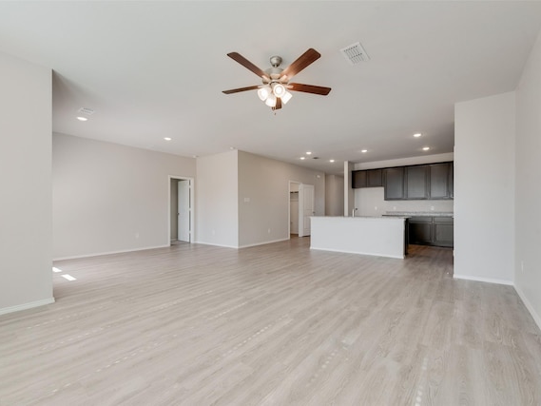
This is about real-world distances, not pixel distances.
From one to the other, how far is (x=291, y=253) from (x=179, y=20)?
506 cm

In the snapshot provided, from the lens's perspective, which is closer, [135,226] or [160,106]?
[160,106]

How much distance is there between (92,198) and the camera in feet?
19.1

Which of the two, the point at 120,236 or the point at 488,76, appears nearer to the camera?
the point at 488,76

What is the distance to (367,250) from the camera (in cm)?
596

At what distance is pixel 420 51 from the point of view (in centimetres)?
258

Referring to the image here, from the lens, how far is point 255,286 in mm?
3574

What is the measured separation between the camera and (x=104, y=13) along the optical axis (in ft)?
6.82

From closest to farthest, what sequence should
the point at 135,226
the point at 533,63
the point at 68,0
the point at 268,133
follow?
1. the point at 68,0
2. the point at 533,63
3. the point at 268,133
4. the point at 135,226

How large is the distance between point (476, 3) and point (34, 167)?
4440 mm

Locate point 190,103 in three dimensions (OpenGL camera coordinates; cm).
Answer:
(-120, 150, -381)

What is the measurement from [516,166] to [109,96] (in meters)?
5.66

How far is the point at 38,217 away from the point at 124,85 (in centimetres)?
188

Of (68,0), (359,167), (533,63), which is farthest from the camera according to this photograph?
(359,167)

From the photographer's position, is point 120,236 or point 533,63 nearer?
point 533,63

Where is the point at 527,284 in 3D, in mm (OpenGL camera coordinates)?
(2889, -920, -2895)

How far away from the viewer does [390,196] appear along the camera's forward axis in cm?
791

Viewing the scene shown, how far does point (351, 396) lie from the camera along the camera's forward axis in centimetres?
151

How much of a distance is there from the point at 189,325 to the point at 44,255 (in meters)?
1.94

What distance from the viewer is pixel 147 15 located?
2.09 m

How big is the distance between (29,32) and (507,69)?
4.97 m

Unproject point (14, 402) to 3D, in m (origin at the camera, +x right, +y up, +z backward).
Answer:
(-1.48, -1.16, -1.46)

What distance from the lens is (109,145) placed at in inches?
242
